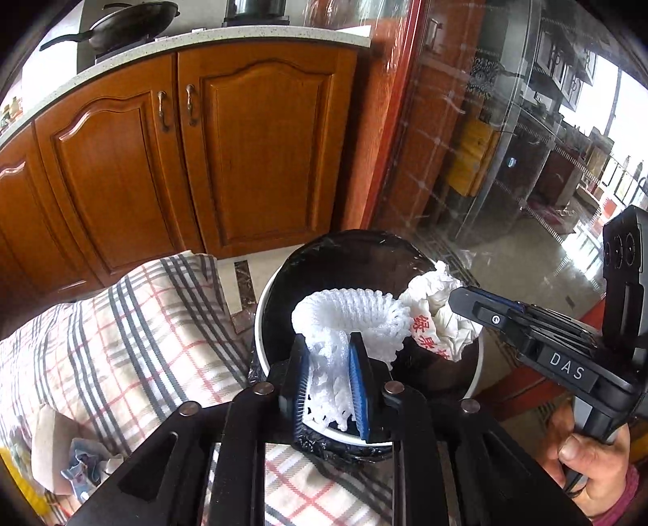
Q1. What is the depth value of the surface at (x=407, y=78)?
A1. 40.7cm

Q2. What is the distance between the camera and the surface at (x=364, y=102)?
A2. 57.2cm

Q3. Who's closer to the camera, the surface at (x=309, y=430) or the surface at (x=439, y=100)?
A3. The surface at (x=309, y=430)

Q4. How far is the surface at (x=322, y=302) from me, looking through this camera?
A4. 16.1cm

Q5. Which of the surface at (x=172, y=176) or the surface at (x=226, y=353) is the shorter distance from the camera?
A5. The surface at (x=226, y=353)

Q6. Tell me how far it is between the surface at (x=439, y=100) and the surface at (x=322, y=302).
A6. 56.1cm

